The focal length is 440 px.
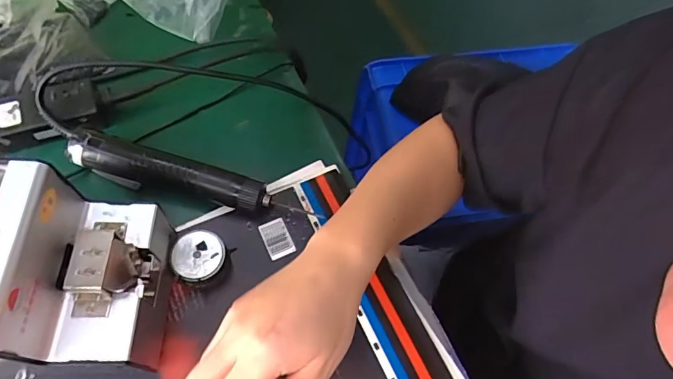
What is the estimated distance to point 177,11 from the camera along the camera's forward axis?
54.0 centimetres

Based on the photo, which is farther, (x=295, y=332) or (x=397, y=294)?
(x=397, y=294)

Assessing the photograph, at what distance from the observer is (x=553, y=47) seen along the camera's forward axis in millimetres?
786

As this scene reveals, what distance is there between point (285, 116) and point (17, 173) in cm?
28.1

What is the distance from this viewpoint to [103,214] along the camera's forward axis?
1.156ft

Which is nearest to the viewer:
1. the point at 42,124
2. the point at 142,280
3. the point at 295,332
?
the point at 295,332

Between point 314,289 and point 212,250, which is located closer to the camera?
point 314,289

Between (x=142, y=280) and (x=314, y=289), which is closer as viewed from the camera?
(x=314, y=289)

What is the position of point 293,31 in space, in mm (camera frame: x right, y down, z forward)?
(-148, -537, 1488)

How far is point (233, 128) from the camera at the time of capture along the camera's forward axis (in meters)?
0.510

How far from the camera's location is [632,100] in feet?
0.899

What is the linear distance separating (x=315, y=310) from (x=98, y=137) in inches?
11.77

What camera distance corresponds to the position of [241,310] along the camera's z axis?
282mm

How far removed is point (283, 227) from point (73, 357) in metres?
0.204

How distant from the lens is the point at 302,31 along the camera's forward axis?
151.0cm

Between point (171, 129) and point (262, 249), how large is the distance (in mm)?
185

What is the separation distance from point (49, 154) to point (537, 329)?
49.1 centimetres

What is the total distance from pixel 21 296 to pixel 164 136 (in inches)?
10.17

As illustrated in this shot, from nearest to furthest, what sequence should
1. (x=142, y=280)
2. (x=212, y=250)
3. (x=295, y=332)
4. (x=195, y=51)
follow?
(x=295, y=332), (x=142, y=280), (x=212, y=250), (x=195, y=51)

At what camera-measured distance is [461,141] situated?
0.406m

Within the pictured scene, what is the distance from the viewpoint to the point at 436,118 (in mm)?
447

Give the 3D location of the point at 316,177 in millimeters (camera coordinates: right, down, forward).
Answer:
(-22, -13, 470)

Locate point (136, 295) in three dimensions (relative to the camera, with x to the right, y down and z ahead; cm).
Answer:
(-15.1, 8.0, 32.8)
